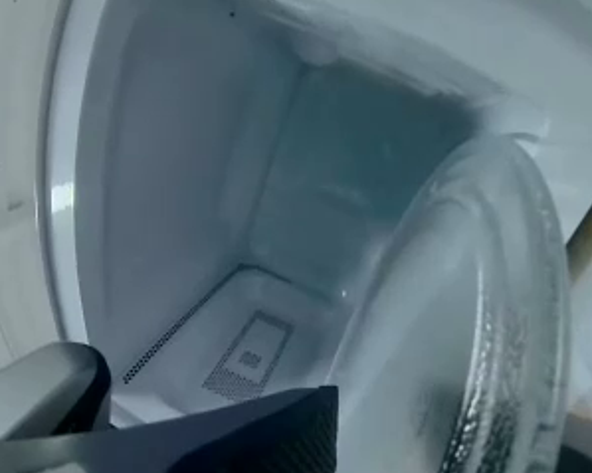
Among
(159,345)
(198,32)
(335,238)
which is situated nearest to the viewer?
(198,32)

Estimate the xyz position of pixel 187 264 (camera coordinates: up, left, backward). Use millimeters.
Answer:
(-28, 113, -319)

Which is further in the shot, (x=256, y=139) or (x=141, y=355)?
(x=256, y=139)

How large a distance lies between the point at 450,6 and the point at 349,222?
1.019 ft

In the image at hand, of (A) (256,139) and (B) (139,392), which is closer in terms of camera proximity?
(B) (139,392)

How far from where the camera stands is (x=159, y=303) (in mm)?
284

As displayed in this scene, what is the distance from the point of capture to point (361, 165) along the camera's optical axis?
339mm

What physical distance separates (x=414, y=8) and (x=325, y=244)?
332 mm

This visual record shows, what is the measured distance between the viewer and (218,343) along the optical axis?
0.327m

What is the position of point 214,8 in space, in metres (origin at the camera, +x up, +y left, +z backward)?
(0.132, 0.056, -0.161)

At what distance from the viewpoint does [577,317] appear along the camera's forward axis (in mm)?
75

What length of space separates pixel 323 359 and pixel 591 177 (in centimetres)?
31.5

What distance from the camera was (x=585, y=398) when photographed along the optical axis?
0.057 meters

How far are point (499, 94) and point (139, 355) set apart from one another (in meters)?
0.309

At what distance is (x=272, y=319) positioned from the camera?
0.385 meters

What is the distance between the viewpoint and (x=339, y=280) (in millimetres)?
405

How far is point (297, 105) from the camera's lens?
0.334 m

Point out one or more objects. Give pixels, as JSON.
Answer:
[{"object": "plate", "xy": [450, 305]}]
